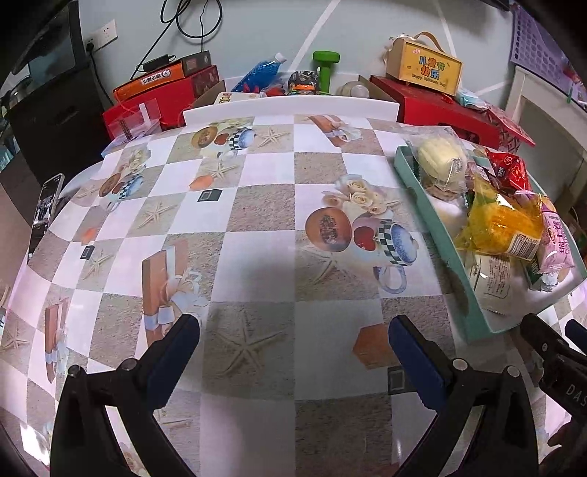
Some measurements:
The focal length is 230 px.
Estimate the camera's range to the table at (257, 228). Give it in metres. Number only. 0.196
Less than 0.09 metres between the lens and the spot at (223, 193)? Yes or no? No
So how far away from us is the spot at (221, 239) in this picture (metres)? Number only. 0.189
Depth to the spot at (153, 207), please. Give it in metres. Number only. 0.222
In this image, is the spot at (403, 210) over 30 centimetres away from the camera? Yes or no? No
